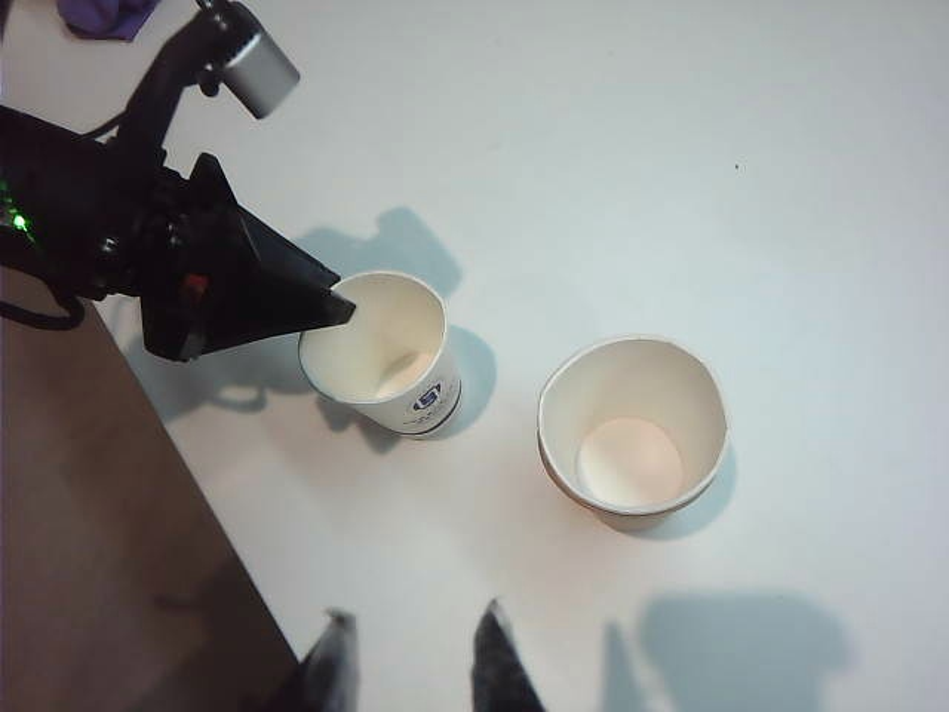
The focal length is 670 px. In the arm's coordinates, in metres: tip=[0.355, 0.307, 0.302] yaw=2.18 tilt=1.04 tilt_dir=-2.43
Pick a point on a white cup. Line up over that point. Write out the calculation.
White cup: at (383, 364)
Where the gripper would land: (559, 680)
Offset right in the picture ≈ -0.098 m
Offset up in the picture ≈ 0.166 m
Picture right, in the arm's axes = (cos(yaw), sin(yaw)) = (cos(2.18), sin(2.18)) = (-0.572, 0.820)
Picture up, in the arm's axes = (-sin(yaw), cos(yaw)) = (-0.820, -0.572)
Move = offset right × picture right + offset up × picture up = -0.098 × (-0.572, 0.820) + 0.166 × (-0.820, -0.572) = (-0.080, -0.175) m
New position = tip + move = (0.355, 0.307) + (-0.080, -0.175) = (0.275, 0.132) m
Length of the move = √((-0.080)² + (-0.175)²) = 0.192 m
Already lined up (within 0.02 m)? 0.192 ≥ 0.02, so no
